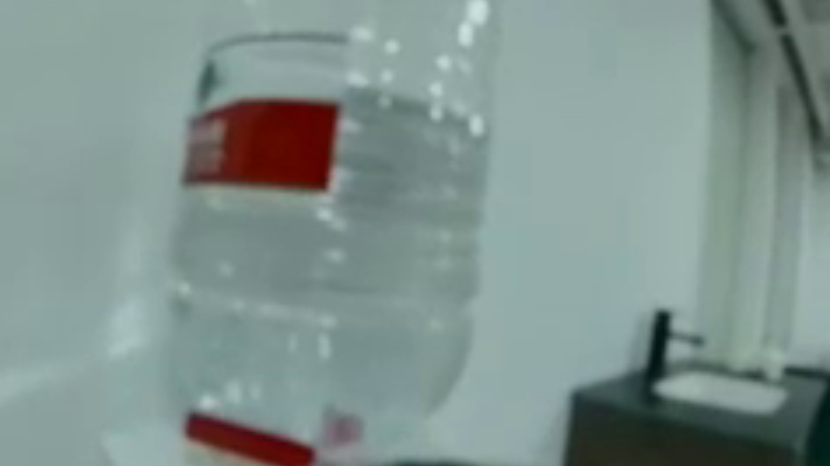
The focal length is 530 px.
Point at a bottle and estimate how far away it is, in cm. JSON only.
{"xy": [337, 131], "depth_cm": 30.9}
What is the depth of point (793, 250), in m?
3.541
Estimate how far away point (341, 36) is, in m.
0.315
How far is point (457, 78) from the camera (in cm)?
35.8
